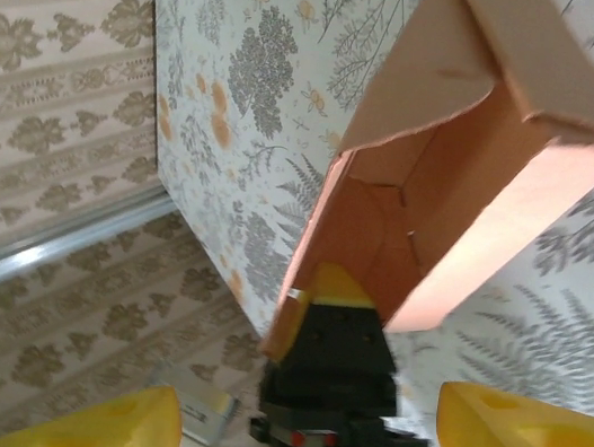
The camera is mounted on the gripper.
Prompt: Give the depth of the spot at pixel [55, 9] relative to the camera.
Response: 0.469 m from the camera.

Prompt: What is the depth value of the spot at pixel [418, 427]?
Response: The spot at pixel [418, 427] sits about 0.410 m away.

Prompt: Next, the distance between the spot at pixel [516, 213] and the spot at pixel [1, 97].
Response: ~0.568 m

Prompt: Estimate the depth separation of the spot at pixel [7, 77] relative to the spot at pixel [221, 37].
Response: 0.074 m behind.

Prompt: Estimate how far the spot at pixel [418, 427] lies from the spot at pixel [202, 160] in the physical scene.
Response: 0.404 m or so.

Prompt: Tell me how far it is between the spot at pixel [7, 77] and the spot at pixel [221, 37].
Response: Around 0.263 m, point to point.

